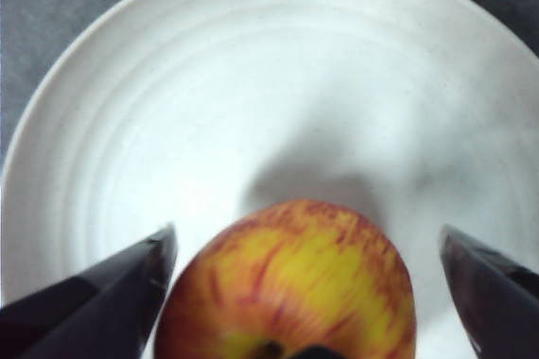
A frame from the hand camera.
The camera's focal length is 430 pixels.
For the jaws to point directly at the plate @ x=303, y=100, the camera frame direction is up.
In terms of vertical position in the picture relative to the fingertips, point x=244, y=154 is further up.
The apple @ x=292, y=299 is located 4cm from the end effector's fingertips.
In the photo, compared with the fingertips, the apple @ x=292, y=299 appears lower.
